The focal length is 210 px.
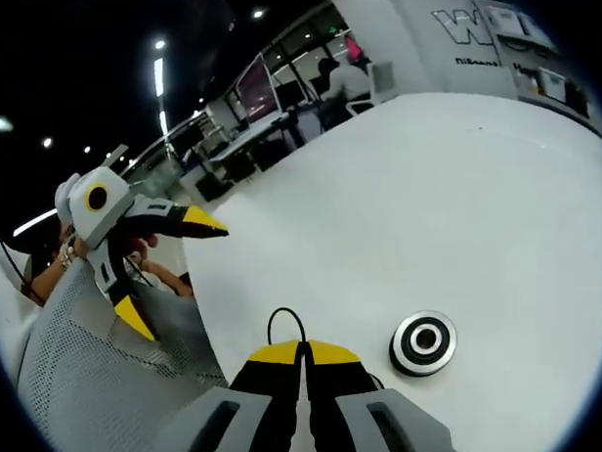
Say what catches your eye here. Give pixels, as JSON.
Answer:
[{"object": "ring", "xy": [425, 358]}]

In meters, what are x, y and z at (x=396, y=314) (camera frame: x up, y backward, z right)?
(-0.064, -0.131, 0.070)

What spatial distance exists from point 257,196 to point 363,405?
0.427 meters

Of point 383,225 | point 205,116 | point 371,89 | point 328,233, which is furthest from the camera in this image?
point 205,116

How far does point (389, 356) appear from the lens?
109 millimetres

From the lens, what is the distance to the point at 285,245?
25.7 cm

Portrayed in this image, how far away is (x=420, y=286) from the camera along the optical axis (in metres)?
0.138

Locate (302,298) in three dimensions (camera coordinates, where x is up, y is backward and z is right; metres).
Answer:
(-0.067, -0.182, 0.001)

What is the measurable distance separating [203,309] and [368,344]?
0.202m

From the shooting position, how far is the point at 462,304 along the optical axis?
0.108 metres

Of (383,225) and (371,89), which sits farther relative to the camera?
(371,89)

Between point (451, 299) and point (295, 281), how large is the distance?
14.6cm

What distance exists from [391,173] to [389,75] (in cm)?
186.1

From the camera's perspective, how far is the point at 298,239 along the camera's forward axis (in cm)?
25.5

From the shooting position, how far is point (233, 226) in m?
0.374

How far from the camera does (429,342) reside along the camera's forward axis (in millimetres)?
89

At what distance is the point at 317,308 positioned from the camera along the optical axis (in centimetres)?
16.6

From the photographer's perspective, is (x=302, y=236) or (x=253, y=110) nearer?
(x=302, y=236)
